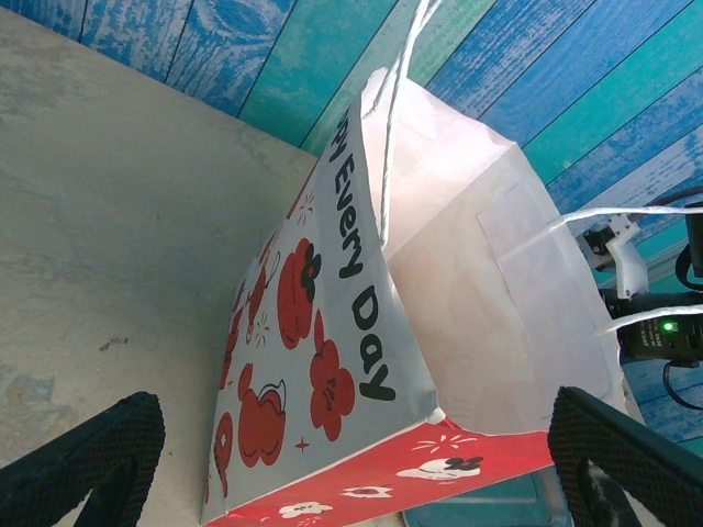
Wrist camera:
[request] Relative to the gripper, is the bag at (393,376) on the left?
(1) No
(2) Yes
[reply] 1
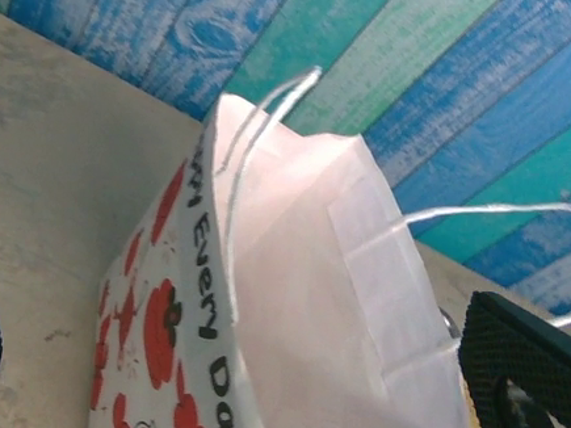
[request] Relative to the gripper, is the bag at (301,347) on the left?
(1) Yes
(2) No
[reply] 2
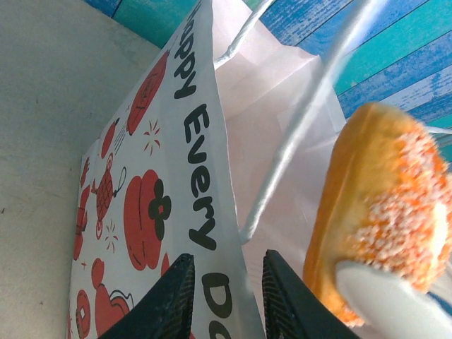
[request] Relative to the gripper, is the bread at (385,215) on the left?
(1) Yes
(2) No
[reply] 2
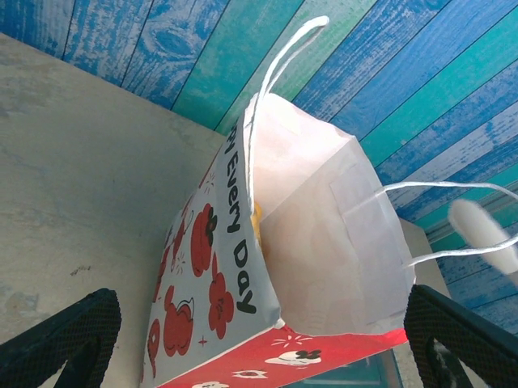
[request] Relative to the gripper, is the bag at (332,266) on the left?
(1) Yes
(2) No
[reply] 2
